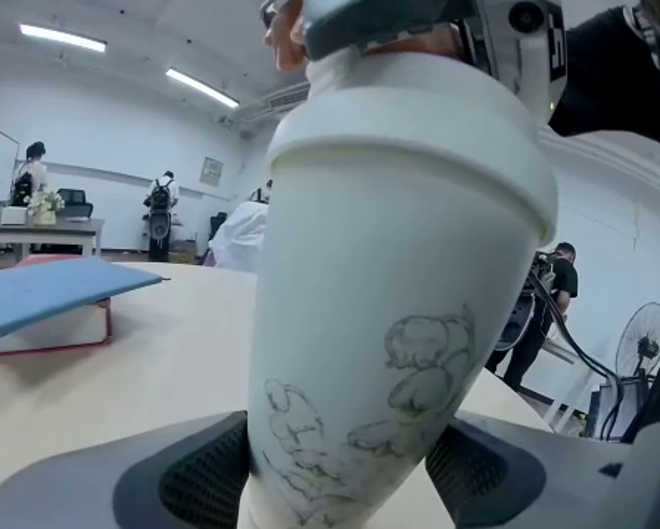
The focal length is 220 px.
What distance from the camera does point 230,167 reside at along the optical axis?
5.11 meters

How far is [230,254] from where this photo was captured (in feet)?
3.00

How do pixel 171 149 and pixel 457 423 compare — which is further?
pixel 171 149

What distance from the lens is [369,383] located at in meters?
0.04

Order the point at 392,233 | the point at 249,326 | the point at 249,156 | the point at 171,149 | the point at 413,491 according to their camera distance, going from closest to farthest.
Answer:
the point at 392,233 < the point at 413,491 < the point at 249,326 < the point at 171,149 < the point at 249,156

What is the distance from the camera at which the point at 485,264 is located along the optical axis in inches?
1.50

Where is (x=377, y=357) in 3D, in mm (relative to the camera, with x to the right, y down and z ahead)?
(9, 18, 40)

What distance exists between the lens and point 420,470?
0.421 feet

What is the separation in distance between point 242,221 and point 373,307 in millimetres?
1107

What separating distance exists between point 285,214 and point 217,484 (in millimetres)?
86

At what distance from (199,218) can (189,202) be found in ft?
1.46

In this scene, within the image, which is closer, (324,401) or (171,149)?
(324,401)

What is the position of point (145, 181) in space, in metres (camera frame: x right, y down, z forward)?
(-3.548, -1.733, 3.632)

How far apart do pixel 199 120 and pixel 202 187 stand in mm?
1476

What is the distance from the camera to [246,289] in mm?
573

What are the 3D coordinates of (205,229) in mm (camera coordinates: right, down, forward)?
(-2927, -906, 4983)

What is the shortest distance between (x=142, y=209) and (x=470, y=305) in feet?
17.65

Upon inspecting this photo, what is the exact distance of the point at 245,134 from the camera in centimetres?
513.1

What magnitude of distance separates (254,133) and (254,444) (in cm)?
621.7

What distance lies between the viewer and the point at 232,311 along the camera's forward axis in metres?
0.40

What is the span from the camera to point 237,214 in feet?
3.77

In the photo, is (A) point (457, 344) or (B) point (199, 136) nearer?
(A) point (457, 344)

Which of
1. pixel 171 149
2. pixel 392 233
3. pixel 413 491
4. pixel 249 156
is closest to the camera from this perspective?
pixel 392 233
